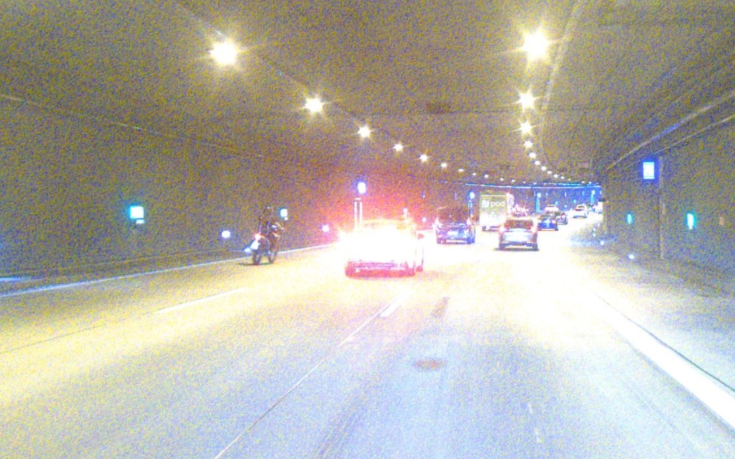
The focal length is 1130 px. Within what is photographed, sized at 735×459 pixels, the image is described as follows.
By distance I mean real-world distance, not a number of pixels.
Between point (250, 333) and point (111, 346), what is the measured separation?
193 centimetres

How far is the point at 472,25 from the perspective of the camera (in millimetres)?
22197

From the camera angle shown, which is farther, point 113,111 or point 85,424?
point 113,111

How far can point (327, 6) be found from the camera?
66.2ft

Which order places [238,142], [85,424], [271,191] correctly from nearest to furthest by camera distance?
[85,424] < [238,142] < [271,191]

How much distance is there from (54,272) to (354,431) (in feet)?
66.9

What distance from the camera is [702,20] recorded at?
2077 cm

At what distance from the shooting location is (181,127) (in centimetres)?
3841

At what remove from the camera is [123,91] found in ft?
102

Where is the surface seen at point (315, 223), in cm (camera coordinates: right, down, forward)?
(-272, -32, 6088)

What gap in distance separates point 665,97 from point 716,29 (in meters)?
12.1

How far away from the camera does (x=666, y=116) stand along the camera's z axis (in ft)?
111

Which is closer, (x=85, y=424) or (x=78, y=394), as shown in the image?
(x=85, y=424)

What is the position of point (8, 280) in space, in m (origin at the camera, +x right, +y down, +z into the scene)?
(-7.14, 0.96, 23.67)

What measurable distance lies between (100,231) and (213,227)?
11071 millimetres

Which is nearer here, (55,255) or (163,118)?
(55,255)

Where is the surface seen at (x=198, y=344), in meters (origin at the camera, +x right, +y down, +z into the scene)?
(-1.96, 1.28, 13.56)

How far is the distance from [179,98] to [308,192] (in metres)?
24.8

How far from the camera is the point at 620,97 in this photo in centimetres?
3607

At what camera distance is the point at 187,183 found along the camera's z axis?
3915 cm

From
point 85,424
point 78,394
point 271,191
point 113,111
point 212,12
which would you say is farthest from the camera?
point 271,191

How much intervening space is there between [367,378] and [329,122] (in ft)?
110

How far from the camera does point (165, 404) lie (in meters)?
9.33
